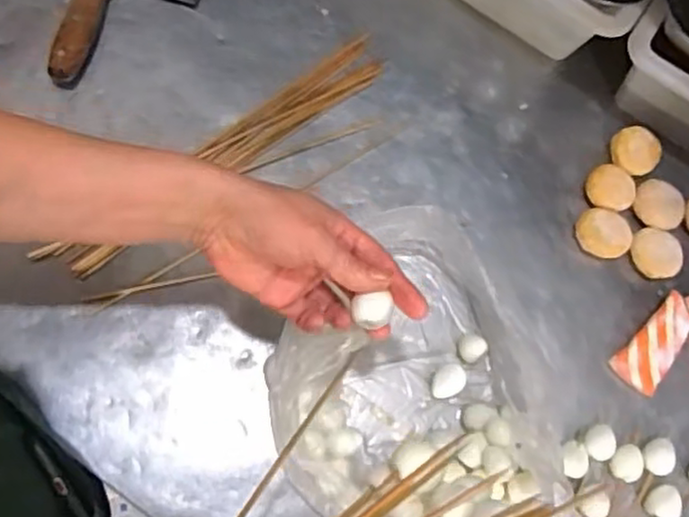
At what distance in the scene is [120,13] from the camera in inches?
24.07

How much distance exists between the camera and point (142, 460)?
527mm

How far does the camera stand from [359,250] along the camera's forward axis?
437 millimetres

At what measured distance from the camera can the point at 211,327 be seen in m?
0.56

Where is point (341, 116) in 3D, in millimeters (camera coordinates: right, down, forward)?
(-3, -128, 623)

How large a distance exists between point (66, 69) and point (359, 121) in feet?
0.83

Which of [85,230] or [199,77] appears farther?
[199,77]

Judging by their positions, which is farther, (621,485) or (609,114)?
(609,114)

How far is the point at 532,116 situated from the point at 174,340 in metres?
0.38

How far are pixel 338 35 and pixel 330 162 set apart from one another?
4.85 inches

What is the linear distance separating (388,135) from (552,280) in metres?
0.19

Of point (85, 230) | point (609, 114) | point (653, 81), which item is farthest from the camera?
point (609, 114)

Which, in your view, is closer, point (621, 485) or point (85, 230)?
point (85, 230)

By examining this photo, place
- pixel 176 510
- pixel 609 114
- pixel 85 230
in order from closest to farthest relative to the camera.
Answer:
pixel 85 230 < pixel 176 510 < pixel 609 114

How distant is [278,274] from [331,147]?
0.699 ft

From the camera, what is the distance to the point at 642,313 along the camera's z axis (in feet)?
1.91

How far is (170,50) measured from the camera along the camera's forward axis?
617 millimetres

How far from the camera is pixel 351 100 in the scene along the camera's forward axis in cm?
62.8

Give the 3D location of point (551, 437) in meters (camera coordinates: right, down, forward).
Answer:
(0.143, 0.124, 0.483)

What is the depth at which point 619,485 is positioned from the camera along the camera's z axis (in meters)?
0.54

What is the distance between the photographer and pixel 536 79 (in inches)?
25.45

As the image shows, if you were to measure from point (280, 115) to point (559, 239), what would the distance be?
270 mm

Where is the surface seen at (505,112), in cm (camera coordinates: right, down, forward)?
(14.6, -13.3, 63.5)
